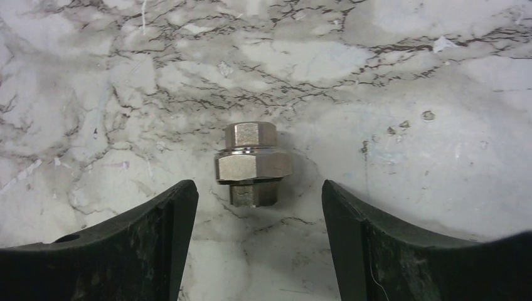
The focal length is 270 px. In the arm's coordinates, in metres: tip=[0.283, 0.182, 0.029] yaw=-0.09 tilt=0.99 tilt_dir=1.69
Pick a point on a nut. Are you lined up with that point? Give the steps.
Nut: pixel (246, 134)
Spot straight below the gripper: (258, 186)
Offset right in the image ≈ 0.000 m
Offset up in the image ≈ 0.026 m
Image right, in the arm's axes = (cos(yaw), sin(yaw)) = (cos(-0.09), sin(-0.09)) = (0.996, -0.090)
Image up, in the arm's axes = (-sin(yaw), cos(yaw)) = (0.090, 0.996)
Move = offset right × image right + offset up × image up = 0.000 × (0.996, -0.090) + 0.026 × (0.090, 0.996) = (0.002, 0.026) m
New position = tip + move = (0.283, 0.182) + (0.002, 0.026) = (0.285, 0.208) m
Length of the move = √(0.002² + 0.026²) = 0.026 m
Lined up (within 0.02 m)? 0.026 ≥ 0.02, so no
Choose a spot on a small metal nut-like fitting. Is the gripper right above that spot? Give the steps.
Small metal nut-like fitting: pixel (251, 163)
Spot straight below the gripper: (258, 186)
Offset right in the image ≈ 0.005 m, ignoring height (the point only appears left of the landing spot because of the viewpoint)
Offset up in the image ≈ 0.011 m
Image right, in the arm's axes = (cos(yaw), sin(yaw)) = (cos(-0.09), sin(-0.09)) = (0.996, -0.090)
Image up, in the arm's axes = (-sin(yaw), cos(yaw)) = (0.090, 0.996)
Move = offset right × image right + offset up × image up = 0.005 × (0.996, -0.090) + 0.011 × (0.090, 0.996) = (0.006, 0.011) m
New position = tip + move = (0.283, 0.182) + (0.006, 0.011) = (0.289, 0.193) m
Length of the move = √(0.006² + 0.011²) = 0.013 m
Lined up (within 0.02 m)? 0.013 < 0.02, so yes
